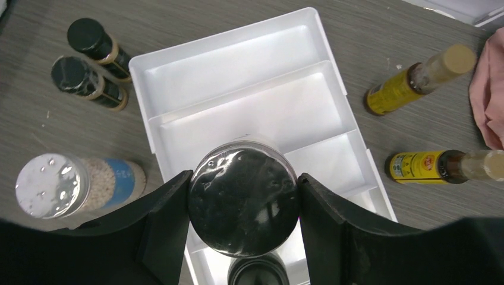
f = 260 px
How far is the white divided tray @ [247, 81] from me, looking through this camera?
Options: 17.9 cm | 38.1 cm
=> 38.1 cm
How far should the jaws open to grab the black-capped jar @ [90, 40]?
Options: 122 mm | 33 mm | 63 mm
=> 33 mm
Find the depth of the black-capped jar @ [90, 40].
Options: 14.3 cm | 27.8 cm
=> 27.8 cm
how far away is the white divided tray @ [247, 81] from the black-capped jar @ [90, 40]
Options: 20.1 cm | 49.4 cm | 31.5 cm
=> 20.1 cm
